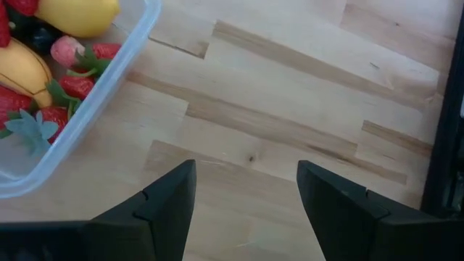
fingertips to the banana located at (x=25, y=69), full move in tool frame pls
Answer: left by 16.4 centimetres, up by 3.7 centimetres, forward by 8.2 centimetres
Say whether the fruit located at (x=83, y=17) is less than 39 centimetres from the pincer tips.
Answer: yes
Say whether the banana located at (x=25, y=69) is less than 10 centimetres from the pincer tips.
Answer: no
